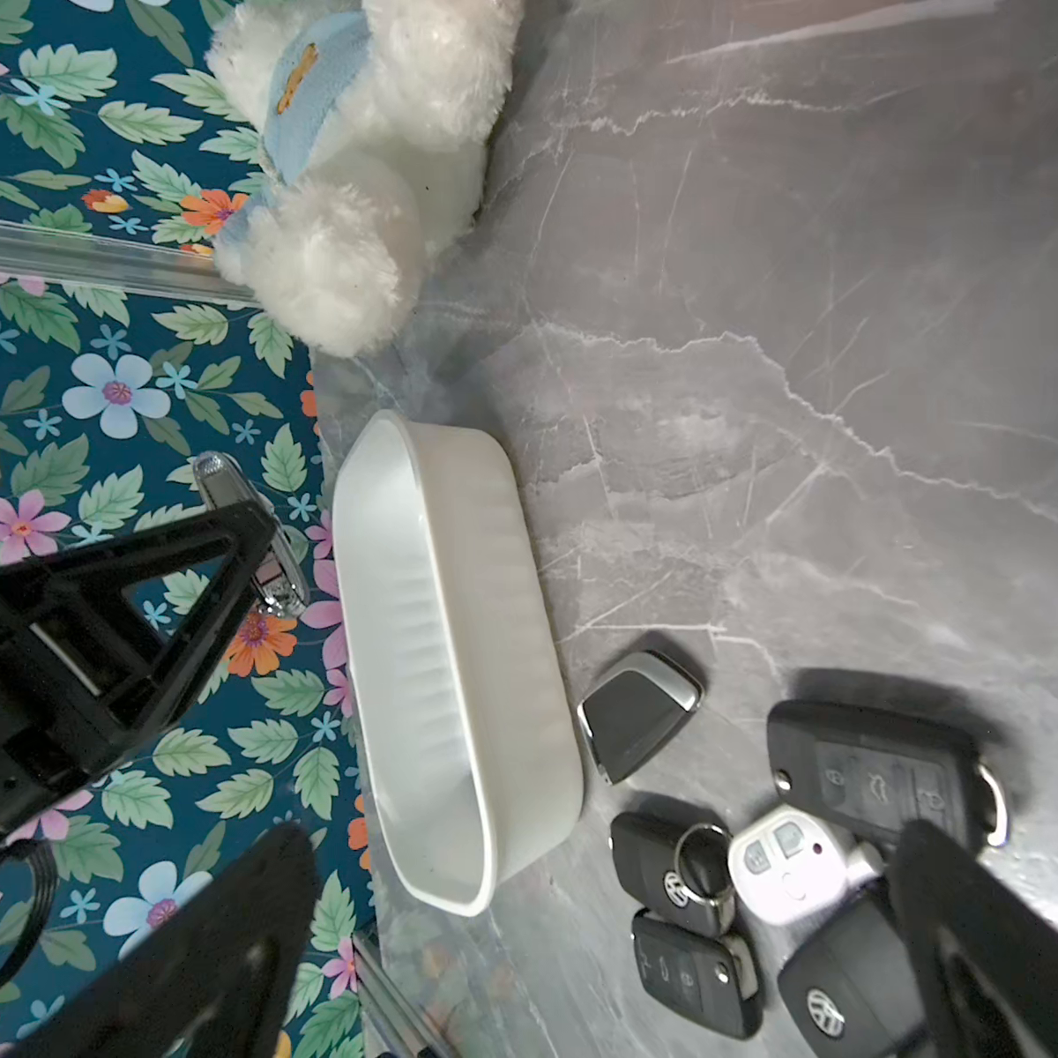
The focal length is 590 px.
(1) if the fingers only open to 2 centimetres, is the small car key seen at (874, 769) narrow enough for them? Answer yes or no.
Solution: no
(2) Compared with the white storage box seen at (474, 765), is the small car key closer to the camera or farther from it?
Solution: closer
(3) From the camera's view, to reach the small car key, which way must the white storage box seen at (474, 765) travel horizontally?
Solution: right
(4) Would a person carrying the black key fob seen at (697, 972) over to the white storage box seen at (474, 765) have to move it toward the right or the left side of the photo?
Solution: left
